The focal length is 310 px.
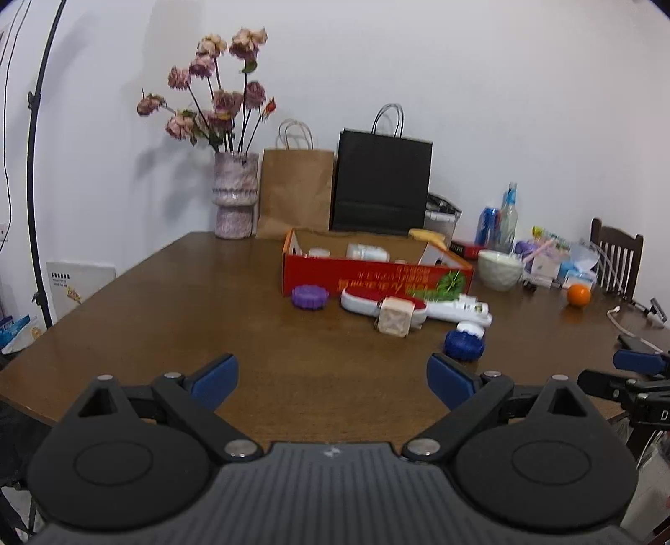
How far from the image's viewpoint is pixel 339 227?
2.789 feet

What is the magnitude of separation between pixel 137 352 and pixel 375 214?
27.15 inches

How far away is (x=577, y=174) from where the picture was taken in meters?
0.919

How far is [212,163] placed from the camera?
2.874 ft

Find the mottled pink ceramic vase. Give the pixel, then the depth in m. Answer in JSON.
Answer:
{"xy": [235, 194], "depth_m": 0.794}

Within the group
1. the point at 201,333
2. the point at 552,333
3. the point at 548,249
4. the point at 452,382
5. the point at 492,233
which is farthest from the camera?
the point at 492,233

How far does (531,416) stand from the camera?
65 mm

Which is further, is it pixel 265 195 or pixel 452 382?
pixel 265 195

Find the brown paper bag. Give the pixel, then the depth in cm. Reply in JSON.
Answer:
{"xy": [296, 193], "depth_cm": 85.7}

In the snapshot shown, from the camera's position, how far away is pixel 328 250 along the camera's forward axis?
28.23 inches

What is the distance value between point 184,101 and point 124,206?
1.354 feet

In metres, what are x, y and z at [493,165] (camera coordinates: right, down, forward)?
(0.544, -0.385, 0.913)

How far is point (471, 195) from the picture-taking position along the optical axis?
94.9cm

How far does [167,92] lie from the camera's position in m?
0.778

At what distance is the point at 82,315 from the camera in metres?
0.355

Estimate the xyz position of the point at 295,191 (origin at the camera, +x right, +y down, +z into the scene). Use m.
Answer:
(-0.108, -0.247, 0.857)

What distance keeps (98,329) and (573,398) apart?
47.0 cm

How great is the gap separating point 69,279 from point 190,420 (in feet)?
4.502

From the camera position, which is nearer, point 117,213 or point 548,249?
point 548,249
